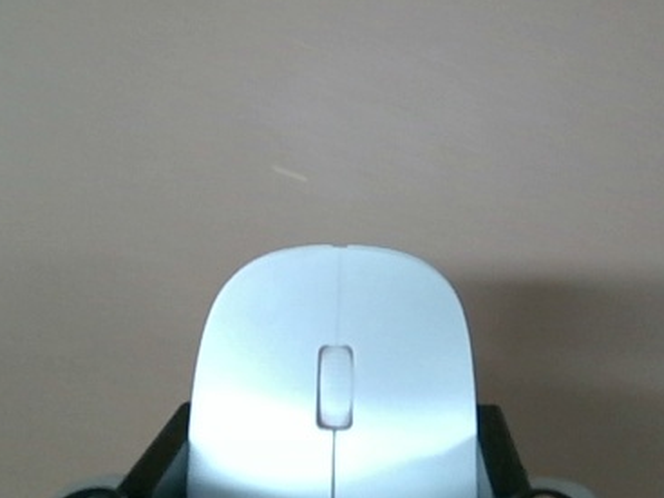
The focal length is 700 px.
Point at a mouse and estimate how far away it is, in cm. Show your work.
Pixel: (333, 426)
Opposite edges: (190, 421), (474, 421)
Size in the image = 474 - 190 = 284 px
Real size: about 5.5 cm
Distance from the camera = focal length * real size / size in the image = 700 * 5.5 / 284 = 13.6 cm
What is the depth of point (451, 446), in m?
0.136
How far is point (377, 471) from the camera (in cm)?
13.3
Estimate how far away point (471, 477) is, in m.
0.134
